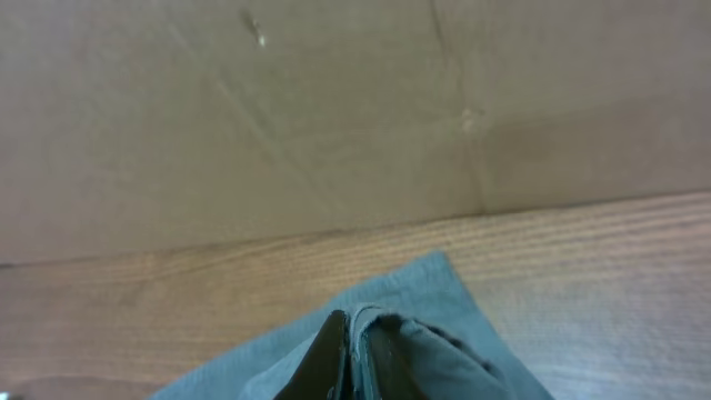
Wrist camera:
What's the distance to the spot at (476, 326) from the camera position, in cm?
Somewhere near 27.6 cm.
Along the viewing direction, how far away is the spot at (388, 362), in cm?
I'd estimate 6.5 cm.
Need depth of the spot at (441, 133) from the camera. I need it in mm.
Depth: 262 mm.
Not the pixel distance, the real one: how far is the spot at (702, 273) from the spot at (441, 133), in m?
0.199 m
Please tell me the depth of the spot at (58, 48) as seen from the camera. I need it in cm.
The depth is 24.0 cm.
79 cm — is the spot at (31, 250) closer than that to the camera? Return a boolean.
true
